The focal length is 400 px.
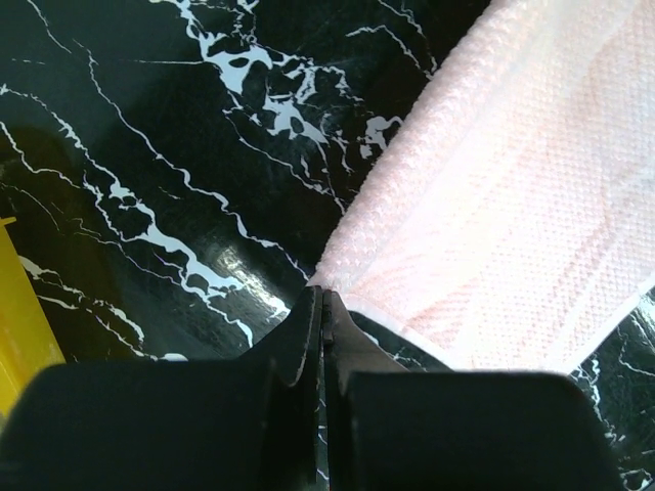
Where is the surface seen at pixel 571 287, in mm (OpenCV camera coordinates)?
(164, 26, 268)

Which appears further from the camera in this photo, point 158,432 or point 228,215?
point 228,215

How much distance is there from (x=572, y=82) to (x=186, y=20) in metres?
0.21

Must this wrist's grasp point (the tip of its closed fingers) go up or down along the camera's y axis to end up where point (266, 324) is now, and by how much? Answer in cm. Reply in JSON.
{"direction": "down", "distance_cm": 2.7}

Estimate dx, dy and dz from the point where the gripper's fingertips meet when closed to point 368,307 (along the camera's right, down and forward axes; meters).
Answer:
(0.026, 0.016, 0.094)

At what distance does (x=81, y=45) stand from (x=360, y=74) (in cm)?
14.0

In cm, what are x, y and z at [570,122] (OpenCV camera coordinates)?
(14.4, -7.6, 23.5)

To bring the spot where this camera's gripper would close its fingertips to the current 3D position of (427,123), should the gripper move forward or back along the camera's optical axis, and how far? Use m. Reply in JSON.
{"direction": "forward", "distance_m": 0.038}

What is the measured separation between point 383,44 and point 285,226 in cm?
11.4

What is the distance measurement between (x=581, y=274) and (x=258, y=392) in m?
0.29

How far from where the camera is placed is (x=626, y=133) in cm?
24.7

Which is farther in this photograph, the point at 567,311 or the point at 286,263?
the point at 567,311

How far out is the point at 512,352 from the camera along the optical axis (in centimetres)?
27.3

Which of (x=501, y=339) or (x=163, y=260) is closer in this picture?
(x=163, y=260)

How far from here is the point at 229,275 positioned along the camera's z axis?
0.23m

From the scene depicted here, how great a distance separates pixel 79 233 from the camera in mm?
215

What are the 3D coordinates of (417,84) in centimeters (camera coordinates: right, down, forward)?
(4.9, -9.3, 22.3)

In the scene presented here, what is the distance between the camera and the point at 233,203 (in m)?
0.22

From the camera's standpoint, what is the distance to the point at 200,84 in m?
0.21

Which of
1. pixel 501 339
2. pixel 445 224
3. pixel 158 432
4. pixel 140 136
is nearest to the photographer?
pixel 158 432

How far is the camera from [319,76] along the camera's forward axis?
0.21m

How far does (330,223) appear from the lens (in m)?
0.24

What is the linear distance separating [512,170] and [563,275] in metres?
0.09

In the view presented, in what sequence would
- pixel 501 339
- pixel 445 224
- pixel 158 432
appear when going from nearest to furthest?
1. pixel 158 432
2. pixel 445 224
3. pixel 501 339

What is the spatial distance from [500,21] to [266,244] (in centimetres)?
16.2

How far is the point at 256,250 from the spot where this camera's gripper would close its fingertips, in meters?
0.10

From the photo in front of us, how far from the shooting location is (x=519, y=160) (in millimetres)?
235
